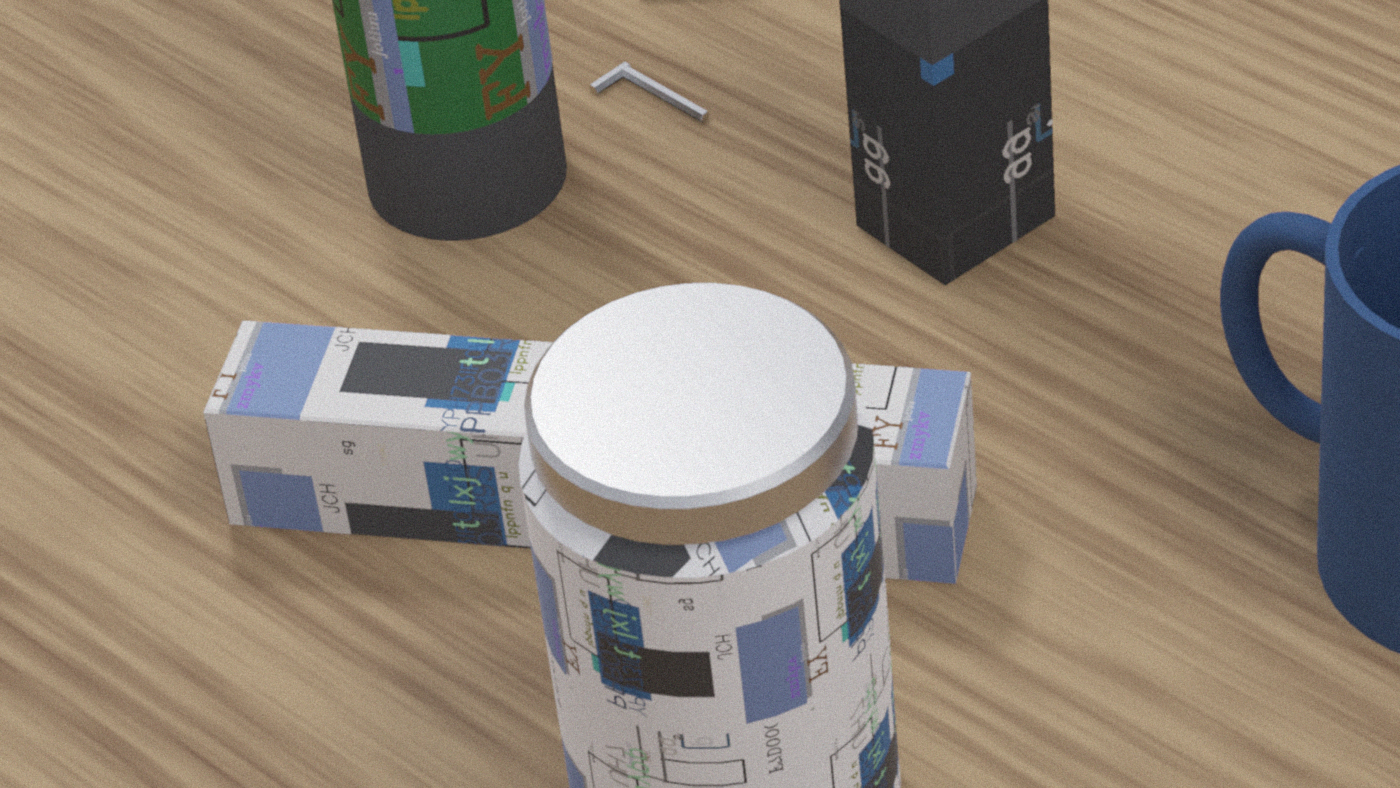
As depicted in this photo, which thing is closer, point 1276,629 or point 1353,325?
point 1353,325

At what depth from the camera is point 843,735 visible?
35.75 inches

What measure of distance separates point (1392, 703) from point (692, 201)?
279 millimetres

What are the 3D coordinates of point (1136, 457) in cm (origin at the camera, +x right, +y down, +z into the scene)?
(11.7, 1.7, 104.9)

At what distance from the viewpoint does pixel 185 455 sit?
1082mm

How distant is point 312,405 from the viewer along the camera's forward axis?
1.028 metres

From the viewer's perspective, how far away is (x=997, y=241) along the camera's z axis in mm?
1112

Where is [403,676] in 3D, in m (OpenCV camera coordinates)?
(-0.077, 0.073, 1.012)

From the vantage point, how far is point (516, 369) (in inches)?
40.63

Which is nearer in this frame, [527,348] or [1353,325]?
[1353,325]

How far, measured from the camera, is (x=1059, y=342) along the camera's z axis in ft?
3.561

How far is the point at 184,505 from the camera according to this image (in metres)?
1.067

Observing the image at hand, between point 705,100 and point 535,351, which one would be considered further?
point 705,100

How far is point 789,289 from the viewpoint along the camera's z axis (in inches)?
43.78

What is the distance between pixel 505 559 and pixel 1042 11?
21.2 centimetres

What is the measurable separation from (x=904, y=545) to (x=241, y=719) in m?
0.177

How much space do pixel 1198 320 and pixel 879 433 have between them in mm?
130
